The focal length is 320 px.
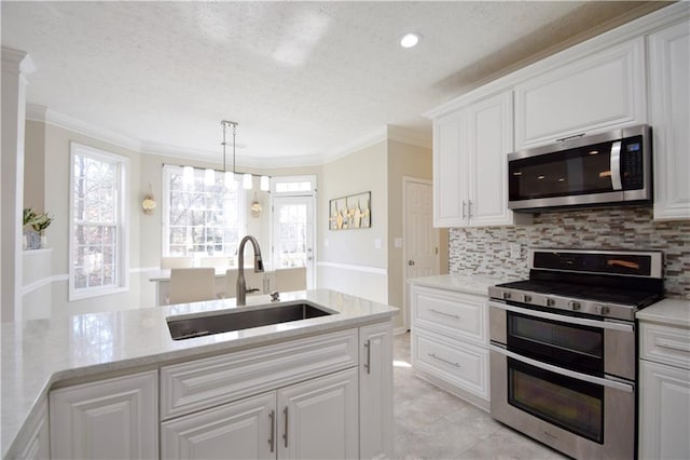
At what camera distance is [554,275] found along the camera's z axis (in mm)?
2359

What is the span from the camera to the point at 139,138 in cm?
459

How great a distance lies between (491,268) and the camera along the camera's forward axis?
2.90 metres

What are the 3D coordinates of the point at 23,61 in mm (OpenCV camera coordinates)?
(-2498, -1310, 2465)

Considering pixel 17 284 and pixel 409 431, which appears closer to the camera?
pixel 409 431

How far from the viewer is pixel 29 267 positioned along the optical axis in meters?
2.91

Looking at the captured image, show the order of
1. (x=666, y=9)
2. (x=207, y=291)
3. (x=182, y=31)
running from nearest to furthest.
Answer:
(x=666, y=9)
(x=182, y=31)
(x=207, y=291)

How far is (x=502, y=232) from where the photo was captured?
281 cm

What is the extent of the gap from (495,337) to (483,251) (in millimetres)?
1015

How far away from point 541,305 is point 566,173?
2.90 ft

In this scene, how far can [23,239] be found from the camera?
2.87 m

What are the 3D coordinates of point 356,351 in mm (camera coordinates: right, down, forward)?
(56, 598, 1566)

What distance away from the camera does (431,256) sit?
14.8 ft

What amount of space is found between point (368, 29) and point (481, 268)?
2.21 m

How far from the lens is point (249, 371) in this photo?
50.4 inches

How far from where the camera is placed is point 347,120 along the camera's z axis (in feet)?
12.7

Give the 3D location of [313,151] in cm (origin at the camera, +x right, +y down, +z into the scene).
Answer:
(-53, -131, 532)

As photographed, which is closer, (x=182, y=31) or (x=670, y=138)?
(x=670, y=138)

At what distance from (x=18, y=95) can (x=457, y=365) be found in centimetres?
404

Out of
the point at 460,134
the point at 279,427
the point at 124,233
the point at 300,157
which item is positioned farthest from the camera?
the point at 300,157

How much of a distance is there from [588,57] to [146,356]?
9.22 ft

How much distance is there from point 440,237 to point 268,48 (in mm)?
3383

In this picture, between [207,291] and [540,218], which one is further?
[207,291]
